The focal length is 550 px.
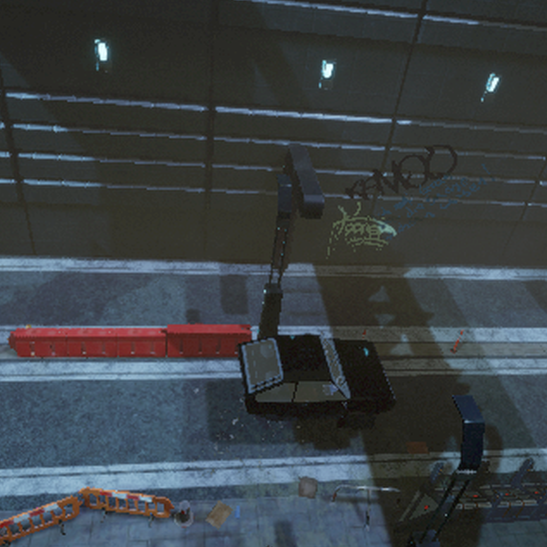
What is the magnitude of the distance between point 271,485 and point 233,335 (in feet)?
15.3

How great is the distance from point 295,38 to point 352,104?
2777 millimetres

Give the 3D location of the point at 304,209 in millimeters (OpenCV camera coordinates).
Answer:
(883, -1774, 15479)

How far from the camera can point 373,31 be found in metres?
16.3

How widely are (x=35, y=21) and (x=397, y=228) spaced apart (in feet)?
44.6

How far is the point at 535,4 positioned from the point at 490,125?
150 inches

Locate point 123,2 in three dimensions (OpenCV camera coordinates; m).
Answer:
(-4.03, -7.30, 15.15)

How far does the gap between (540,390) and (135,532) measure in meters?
12.8

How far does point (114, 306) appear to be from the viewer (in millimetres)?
18295

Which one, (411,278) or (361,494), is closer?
(361,494)

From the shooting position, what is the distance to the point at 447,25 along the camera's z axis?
16.4 m

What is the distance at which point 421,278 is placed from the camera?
70.4 ft

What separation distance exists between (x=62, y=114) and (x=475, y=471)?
14.8 metres

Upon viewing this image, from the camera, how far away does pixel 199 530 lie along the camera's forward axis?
1255 centimetres

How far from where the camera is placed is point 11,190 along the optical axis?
18101 mm

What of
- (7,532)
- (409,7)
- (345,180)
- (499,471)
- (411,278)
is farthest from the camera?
(411,278)

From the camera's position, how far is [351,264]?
21.7m

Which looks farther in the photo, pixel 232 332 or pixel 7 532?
pixel 232 332

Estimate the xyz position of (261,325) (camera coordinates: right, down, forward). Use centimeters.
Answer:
(-35, 156, 1648)

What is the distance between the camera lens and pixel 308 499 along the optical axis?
13.4 metres

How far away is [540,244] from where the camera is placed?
22248 millimetres

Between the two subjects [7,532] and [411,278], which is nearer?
[7,532]

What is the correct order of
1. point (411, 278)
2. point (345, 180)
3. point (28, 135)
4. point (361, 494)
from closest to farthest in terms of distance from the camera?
point (361, 494), point (28, 135), point (345, 180), point (411, 278)
